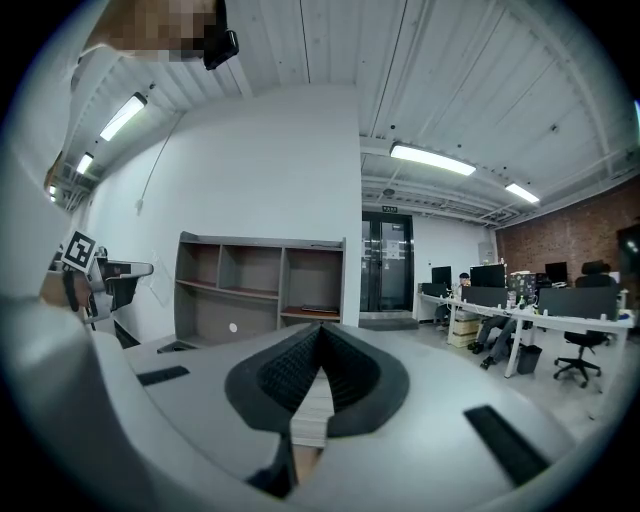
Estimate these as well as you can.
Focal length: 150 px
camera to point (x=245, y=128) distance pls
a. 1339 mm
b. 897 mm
b
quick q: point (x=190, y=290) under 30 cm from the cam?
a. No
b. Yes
a
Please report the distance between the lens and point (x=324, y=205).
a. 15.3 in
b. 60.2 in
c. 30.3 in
c
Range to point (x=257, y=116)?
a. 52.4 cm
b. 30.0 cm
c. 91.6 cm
c
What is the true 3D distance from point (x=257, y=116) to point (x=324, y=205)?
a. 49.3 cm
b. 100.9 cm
b
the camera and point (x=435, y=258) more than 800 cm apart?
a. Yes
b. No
b
